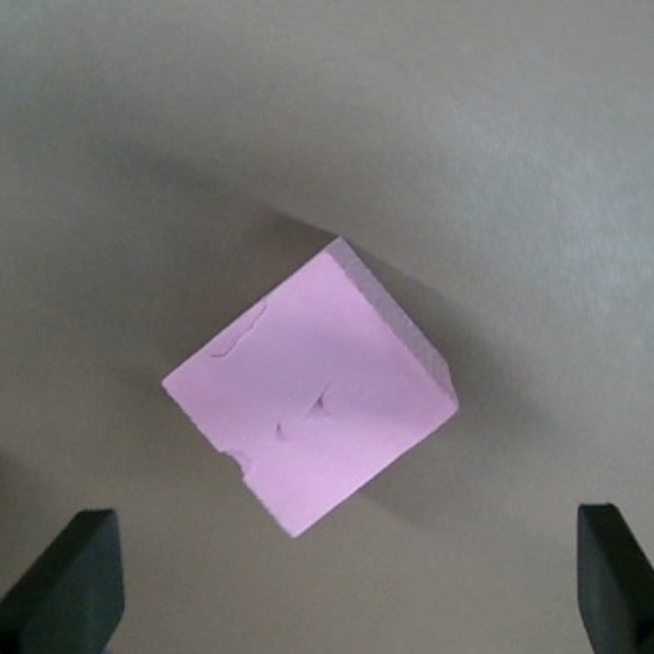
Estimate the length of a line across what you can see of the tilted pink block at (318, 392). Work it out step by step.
True size ≈ 5.8 cm
Endpoints: (250, 309), (383, 470)
Size in the image = √((383 − 250)² + (470 − 309)²) = 209 px
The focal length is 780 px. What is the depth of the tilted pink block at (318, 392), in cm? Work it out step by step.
Distance = focal length × true size / size in the image = 780 × 5.8 / 209 = 21.6 cm
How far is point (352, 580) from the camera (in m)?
0.285
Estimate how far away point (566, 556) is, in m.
0.281
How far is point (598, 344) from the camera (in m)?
0.275
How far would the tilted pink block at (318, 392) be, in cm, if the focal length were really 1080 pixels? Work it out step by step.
Distance = focal length × true size / size in the image = 1080 × 5.8 / 209 = 30.0 cm
